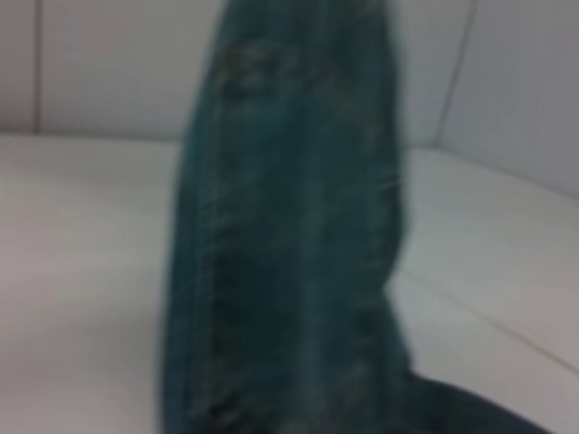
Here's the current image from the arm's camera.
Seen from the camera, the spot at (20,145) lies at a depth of 0.658 metres.
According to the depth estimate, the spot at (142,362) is 0.316 metres from the camera.
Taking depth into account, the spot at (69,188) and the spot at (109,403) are 0.335 metres apart.
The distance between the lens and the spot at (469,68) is 0.996 metres.
